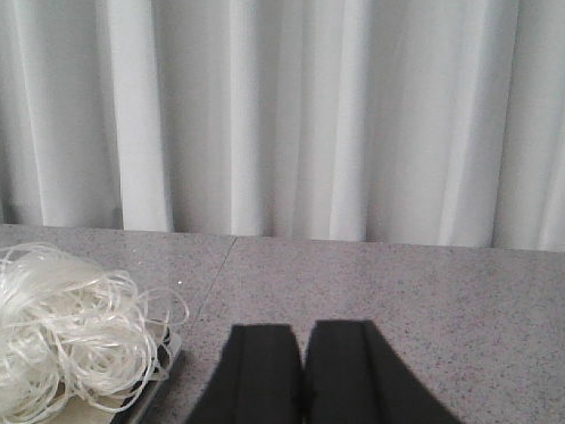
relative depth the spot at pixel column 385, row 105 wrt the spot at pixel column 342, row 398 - 0.606 m
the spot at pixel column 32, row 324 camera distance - 0.362 m
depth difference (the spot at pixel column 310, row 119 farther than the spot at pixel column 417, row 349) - 0.221 m
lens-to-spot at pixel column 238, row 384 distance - 0.088 m
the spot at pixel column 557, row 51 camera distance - 0.635 m
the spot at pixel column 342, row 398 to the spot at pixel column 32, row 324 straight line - 0.326 m
